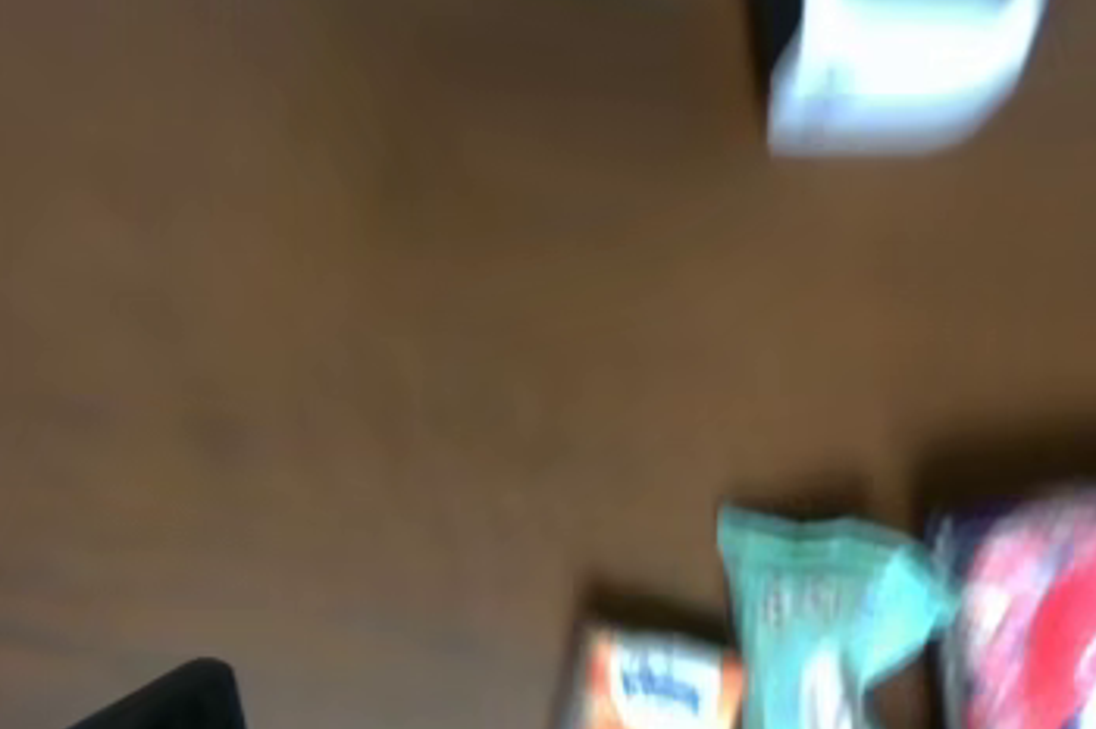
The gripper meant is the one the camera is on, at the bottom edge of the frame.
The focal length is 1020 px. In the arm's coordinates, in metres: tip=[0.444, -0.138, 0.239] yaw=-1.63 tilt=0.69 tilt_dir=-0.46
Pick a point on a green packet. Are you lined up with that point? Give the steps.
Green packet: pixel (843, 596)
Going straight down, the gripper lands at: (436, 586)
Offset right in the picture ≈ 0.124 m
Offset up in the picture ≈ -0.002 m
Picture right, in the arm's axes = (cos(yaw), sin(yaw)) = (cos(-1.63), sin(-1.63)) = (-0.059, -0.998)
Picture up, in the arm's axes = (-sin(yaw), cos(yaw)) = (0.998, -0.059)
Move = offset right * picture right + offset up * picture up = 0.124 * (-0.059, -0.998) + (-0.002) * (0.998, -0.059) = (-0.009, -0.124) m
Target = tip + move = (0.444, -0.138) + (-0.009, -0.124) = (0.435, -0.262) m
Length of the move = sqrt((-0.009)^2 + (-0.124)^2) = 0.124 m
Lined up (within 0.02 m)? 0.124 >= 0.02, so no
